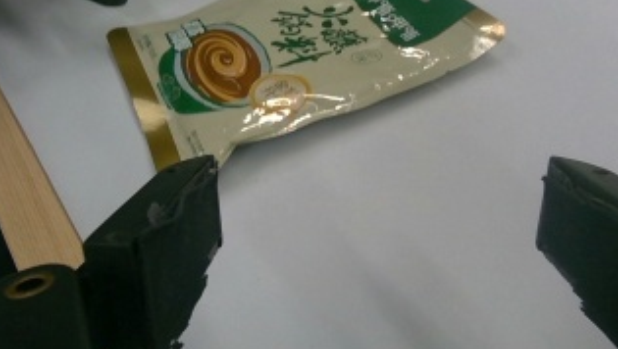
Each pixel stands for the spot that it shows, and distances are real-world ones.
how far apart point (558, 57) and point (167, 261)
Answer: 9.0 in or so.
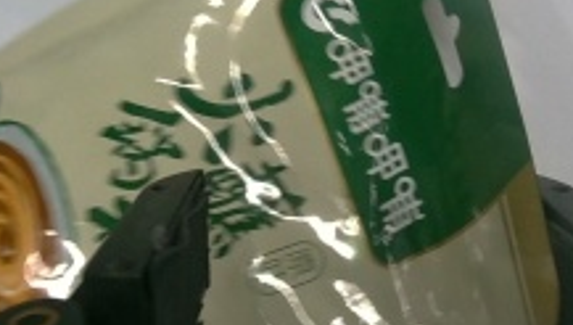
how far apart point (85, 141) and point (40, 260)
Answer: 1.2 in or so.
